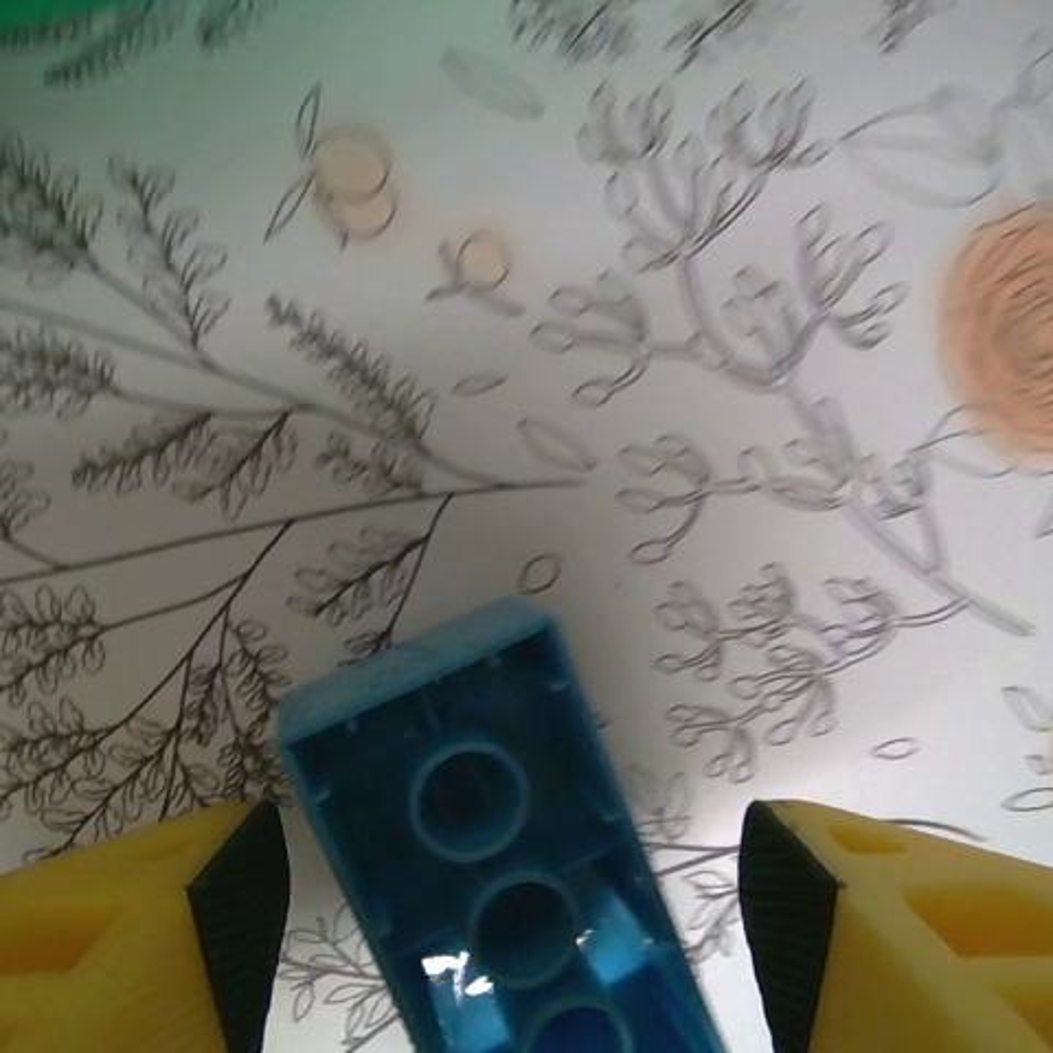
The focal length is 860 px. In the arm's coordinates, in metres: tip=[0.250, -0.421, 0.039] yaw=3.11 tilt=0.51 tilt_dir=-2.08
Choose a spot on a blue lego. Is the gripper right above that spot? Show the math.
Blue lego: pixel (492, 843)
Spot straight below the gripper: (514, 839)
Gap right in the picture ≈ -0.003 m
Gap up in the picture ≈ 0.000 m
Picture right, in the arm's axes = (cos(yaw), sin(yaw)) = (cos(3.11), sin(3.11)) = (-1.000, 0.032)
Picture up, in the arm's axes = (-sin(yaw), cos(yaw)) = (-0.032, -1.000)
Move = gap right · picture right + gap up · picture up = -0.003 · (-1.000, 0.032) + 0.000 · (-0.032, -1.000) = (0.003, 0.000) m
Goal = tip + move = (0.250, -0.421) + (0.003, 0.000) = (0.253, -0.421) m
Length of the move = √(0.003² + 0.000²) = 0.003 m
Lined up (within 0.02 m)? 0.003 < 0.02, so yes
